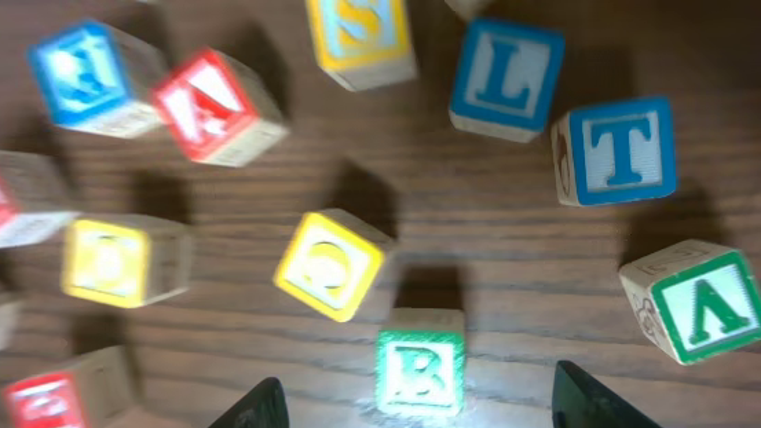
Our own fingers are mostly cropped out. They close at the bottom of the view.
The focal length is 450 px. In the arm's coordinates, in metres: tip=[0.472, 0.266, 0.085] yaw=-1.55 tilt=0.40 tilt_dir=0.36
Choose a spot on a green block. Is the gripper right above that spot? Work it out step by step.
Green block: at (421, 357)
Where the gripper would land: (430, 339)
Gap right in the picture ~ -0.003 m
Gap up in the picture ~ -0.006 m
Picture right, in the arm's axes = (cos(yaw), sin(yaw)) = (cos(-1.55), sin(-1.55)) = (0.021, -1.000)
Picture up, in the arm's axes = (-sin(yaw), cos(yaw)) = (1.000, 0.021)
Move = gap right * picture right + gap up * picture up = -0.003 * (0.021, -1.000) + (-0.006) * (1.000, 0.021) = (-0.006, 0.003) m
New position = tip + move = (0.472, 0.266) + (-0.006, 0.003) = (0.466, 0.269) m
Distance to move = sqrt((-0.006)**2 + 0.003**2) = 0.007 m
Lined up (within 0.02 m)? 0.007 < 0.02, so yes
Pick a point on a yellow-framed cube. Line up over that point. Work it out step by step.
Yellow-framed cube: at (333, 260)
Where the gripper would land: (430, 339)
Gap right in the picture ~ -0.033 m
Gap up in the picture ~ 0.027 m
Picture right, in the arm's axes = (cos(yaw), sin(yaw)) = (cos(-1.55), sin(-1.55)) = (0.021, -1.000)
Picture up, in the arm's axes = (-sin(yaw), cos(yaw)) = (1.000, 0.021)
Move = gap right * picture right + gap up * picture up = -0.033 * (0.021, -1.000) + 0.027 * (1.000, 0.021) = (0.026, 0.034) m
New position = tip + move = (0.472, 0.266) + (0.026, 0.034) = (0.498, 0.300) m
Distance to move = sqrt(0.026**2 + 0.034**2) = 0.043 m
Already lined up (within 0.02 m)? 0.043 >= 0.02, so no
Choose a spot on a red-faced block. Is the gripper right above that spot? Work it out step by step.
Red-faced block: at (213, 102)
Where the gripper would land: (430, 339)
Gap right in the picture ~ -0.075 m
Gap up in the picture ~ 0.081 m
Picture right, in the arm's axes = (cos(yaw), sin(yaw)) = (cos(-1.55), sin(-1.55)) = (0.021, -1.000)
Picture up, in the arm's axes = (-sin(yaw), cos(yaw)) = (1.000, 0.021)
Move = gap right * picture right + gap up * picture up = -0.075 * (0.021, -1.000) + 0.081 * (1.000, 0.021) = (0.079, 0.077) m
New position = tip + move = (0.472, 0.266) + (0.079, 0.077) = (0.551, 0.343) m
Distance to move = sqrt(0.079**2 + 0.077**2) = 0.110 m
Lined up (within 0.02 m)? 0.110 >= 0.02, so no
